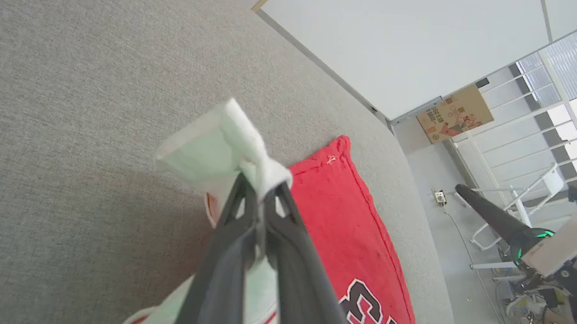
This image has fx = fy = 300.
> Give the depth of the surface at (215, 167) relative to the camera.
About 0.11 m from the camera.
> What's the distance between the surface at (215, 167) and the surface at (65, 128)?
Close to 0.12 m.
> what depth is the surface at (358, 38) at
Looks like 1.25 m.
> What distance is the surface at (454, 233) from the camera at?
The depth is 2.33 m.
> How far does the camera sit from the surface at (206, 99)?
About 0.26 m.
> How far apart, point to point, are the surface at (454, 233) and the surface at (115, 171)?
Straight line: 2.57 m.
